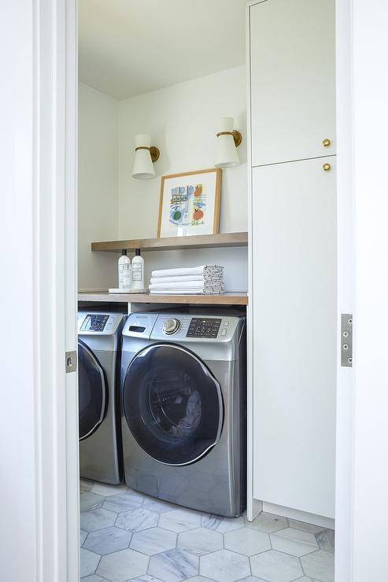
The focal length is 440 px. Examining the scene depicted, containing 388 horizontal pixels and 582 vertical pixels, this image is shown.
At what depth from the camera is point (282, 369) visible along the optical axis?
194 centimetres

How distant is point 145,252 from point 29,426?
6.86 ft

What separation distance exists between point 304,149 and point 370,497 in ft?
4.93

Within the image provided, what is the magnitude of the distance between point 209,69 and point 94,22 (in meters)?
0.76

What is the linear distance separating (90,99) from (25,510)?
2.63m

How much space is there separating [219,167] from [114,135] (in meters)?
0.91

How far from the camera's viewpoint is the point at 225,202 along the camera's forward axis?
2643 millimetres

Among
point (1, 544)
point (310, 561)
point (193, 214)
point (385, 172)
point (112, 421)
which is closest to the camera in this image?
point (385, 172)

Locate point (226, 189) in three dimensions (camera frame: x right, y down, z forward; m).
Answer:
(0.20, -0.62, 2.64)

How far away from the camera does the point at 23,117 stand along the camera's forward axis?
93 cm

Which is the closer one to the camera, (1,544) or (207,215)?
(1,544)

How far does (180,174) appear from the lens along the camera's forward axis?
9.16 feet

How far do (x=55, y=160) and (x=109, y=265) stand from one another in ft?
7.02

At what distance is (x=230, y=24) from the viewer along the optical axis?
7.05 ft

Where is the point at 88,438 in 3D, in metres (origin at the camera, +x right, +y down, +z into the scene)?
(-0.56, 0.79, 2.33)

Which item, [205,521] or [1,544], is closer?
[1,544]

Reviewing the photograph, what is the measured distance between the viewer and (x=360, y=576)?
730mm

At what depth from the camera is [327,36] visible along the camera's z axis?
1.81 metres

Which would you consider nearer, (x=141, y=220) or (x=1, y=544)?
(x=1, y=544)

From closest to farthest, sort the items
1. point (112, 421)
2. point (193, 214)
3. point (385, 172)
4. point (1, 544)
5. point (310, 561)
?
point (385, 172) < point (1, 544) < point (310, 561) < point (112, 421) < point (193, 214)

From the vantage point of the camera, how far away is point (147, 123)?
2.97m

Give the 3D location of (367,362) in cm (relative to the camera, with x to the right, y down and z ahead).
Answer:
(29, 12, 72)

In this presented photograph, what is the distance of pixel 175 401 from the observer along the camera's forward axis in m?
2.06
